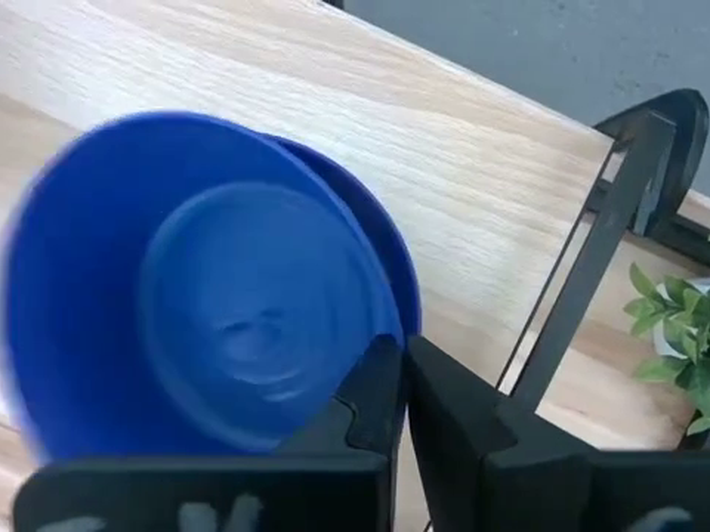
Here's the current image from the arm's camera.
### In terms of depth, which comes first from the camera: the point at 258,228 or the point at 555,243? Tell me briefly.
the point at 258,228

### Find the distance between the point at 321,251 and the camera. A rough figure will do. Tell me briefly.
About 0.14 meters from the camera.

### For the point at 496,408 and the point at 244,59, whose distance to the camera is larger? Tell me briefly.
The more distant is the point at 244,59.

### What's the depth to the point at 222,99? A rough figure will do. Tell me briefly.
Roughly 0.20 meters from the viewpoint.

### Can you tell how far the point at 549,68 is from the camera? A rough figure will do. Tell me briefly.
I'd estimate 1.13 meters.

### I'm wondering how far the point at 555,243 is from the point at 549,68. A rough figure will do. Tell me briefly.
~1.10 meters

